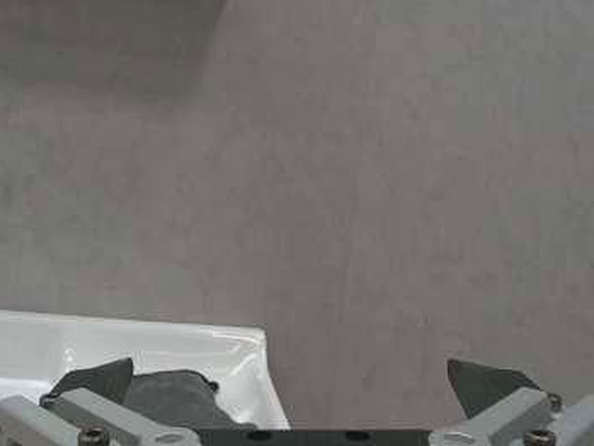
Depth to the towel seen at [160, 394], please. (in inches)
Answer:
23.4
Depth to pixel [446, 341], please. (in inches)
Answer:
32.0
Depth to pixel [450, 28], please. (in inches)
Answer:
30.2
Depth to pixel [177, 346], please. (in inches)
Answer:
28.7
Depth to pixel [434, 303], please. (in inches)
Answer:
31.6
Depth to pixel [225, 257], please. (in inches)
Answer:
29.7
